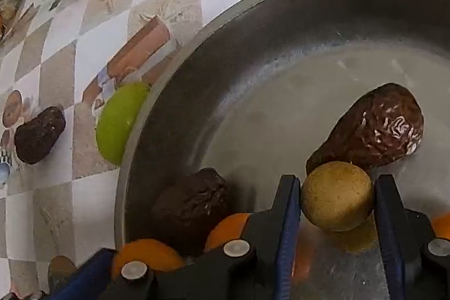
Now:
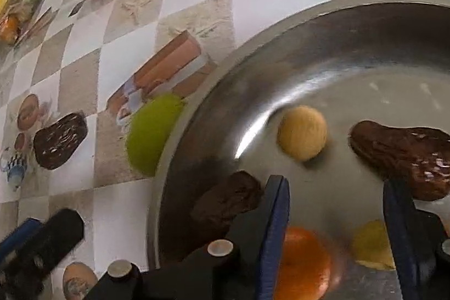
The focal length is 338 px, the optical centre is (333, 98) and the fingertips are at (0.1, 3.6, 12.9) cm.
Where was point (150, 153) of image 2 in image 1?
[116, 142]
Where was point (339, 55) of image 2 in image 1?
[305, 33]
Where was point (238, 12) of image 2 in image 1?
out of view
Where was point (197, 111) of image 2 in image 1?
[160, 97]
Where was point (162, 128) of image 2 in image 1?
[128, 116]
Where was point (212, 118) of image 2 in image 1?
[176, 104]
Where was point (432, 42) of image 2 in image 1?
[402, 16]
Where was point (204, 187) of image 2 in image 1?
[171, 175]
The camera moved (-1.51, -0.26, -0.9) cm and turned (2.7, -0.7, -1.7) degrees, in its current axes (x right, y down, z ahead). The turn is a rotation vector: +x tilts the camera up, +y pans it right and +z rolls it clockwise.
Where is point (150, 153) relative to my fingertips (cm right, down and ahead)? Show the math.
In image 1: (116, 142)
Lens distortion: too large to triangulate
Depth by eye ≈ 16.2 cm
Right of the camera ≈ -9.9 cm
Down from the camera ≈ 3.0 cm
Offset = (right, down, depth) - fingertips = (-9.9, 3.0, 16.2) - (0.1, 3.6, 12.9) = (-10.0, -0.6, 3.3) cm
Between the fingers? no
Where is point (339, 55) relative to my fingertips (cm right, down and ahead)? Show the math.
In image 1: (305, 33)
Lens distortion: small
With the camera's turn undone = (305, 33) rotated by (-2.7, 0.7, 1.7) degrees = (311, 49)
Disparity in x = 311 - 339 = -28 px
Pixels from centre = 311 - 333 = -22 px
Depth = (focal length × move right - pixels from centre × move ahead) / disparity = (338 × (-1.51) - (-22) × (-0.9)) / (-28) = (-510.38 - 19.8) / (-28) = -530.18 / (-28) = 18.9 cm
Right of the camera = (x - centre x) × depth / focal length = (339 - 333) × 18.9 / 338 = 0.3 cm
Down from the camera = (y - centre y) × depth / focal length = (55 - 98) × 18.9 / 338 = -2.4 cm
Offset = (right, down, depth) - fingertips = (0.3, -2.4, 18.9) - (0.1, 3.6, 12.9) = (0.2, -6.0, 6.0) cm
Between the fingers? no
